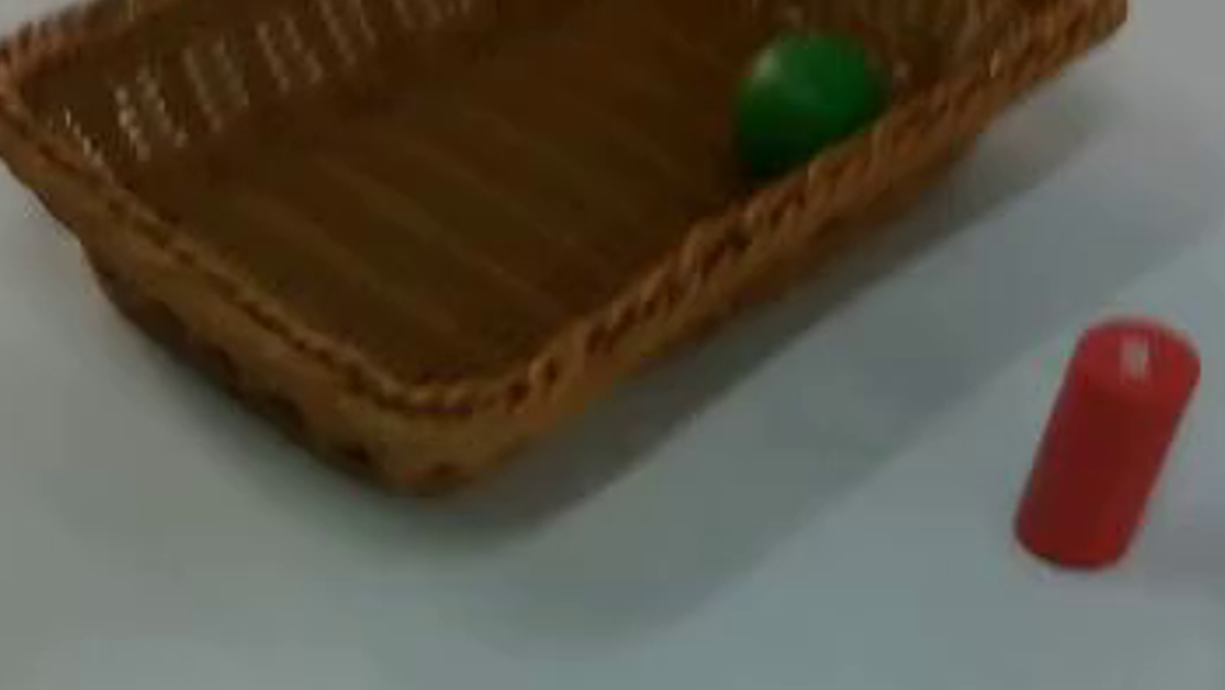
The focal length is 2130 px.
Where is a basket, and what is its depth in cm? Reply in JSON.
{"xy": [309, 394], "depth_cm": 49.8}
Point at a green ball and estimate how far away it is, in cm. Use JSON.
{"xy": [806, 92], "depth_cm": 59.5}
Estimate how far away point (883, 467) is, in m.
0.564
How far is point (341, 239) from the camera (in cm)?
60.7
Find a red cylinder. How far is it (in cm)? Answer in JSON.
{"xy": [1107, 443], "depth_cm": 50.6}
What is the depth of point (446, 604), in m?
0.528
